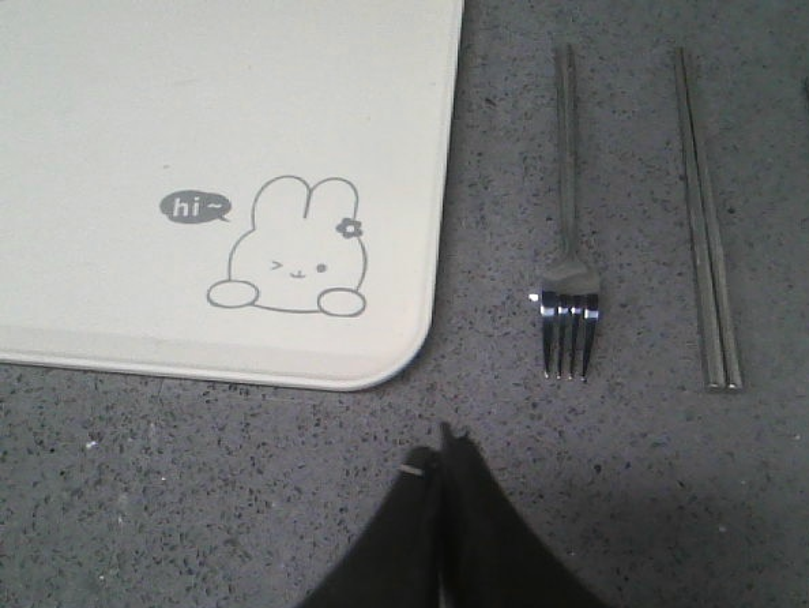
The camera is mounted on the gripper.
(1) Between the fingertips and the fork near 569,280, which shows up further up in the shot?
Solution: the fork near 569,280
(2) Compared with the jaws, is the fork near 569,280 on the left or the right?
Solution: right
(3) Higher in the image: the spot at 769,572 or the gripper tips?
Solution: the gripper tips
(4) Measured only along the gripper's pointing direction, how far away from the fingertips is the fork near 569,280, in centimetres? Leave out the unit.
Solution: 17.7
